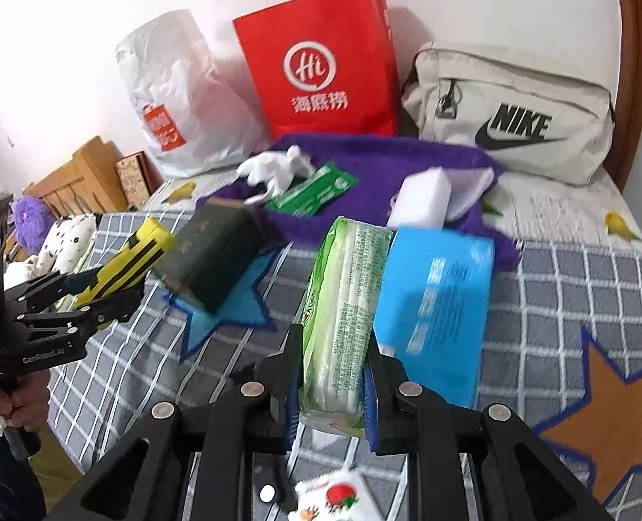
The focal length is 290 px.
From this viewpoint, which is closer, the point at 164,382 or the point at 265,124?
the point at 164,382

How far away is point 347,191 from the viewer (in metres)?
0.390

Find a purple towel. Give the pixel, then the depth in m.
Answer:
(373, 158), 0.430 m

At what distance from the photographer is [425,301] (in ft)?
0.635

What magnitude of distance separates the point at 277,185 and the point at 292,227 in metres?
0.096

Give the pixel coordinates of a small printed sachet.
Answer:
[335,513]

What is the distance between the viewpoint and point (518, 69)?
0.918 ft

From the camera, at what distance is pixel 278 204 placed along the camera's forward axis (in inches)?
14.34

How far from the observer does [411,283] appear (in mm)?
208

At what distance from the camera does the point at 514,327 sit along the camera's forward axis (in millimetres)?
212

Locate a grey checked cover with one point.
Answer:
(611, 296)

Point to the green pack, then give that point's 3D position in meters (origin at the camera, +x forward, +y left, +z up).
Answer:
(344, 315), at (0.110, -0.009, -0.021)

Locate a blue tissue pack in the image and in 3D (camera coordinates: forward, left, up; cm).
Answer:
(435, 311), at (18.6, -7.7, -3.5)

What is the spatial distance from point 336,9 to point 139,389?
21.18 inches

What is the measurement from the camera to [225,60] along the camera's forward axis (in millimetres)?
508

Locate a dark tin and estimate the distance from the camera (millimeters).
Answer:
(211, 258), 284 millimeters

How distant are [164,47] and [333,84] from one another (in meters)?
0.293

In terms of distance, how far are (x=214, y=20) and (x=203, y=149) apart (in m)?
0.310

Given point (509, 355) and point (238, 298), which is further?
point (238, 298)

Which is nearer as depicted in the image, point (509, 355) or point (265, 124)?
point (509, 355)

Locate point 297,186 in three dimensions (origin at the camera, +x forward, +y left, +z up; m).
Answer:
(0.385, 0.032, 0.098)

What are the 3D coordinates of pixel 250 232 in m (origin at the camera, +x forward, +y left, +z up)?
(0.328, 0.080, 0.032)

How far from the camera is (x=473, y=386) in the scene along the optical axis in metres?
0.150
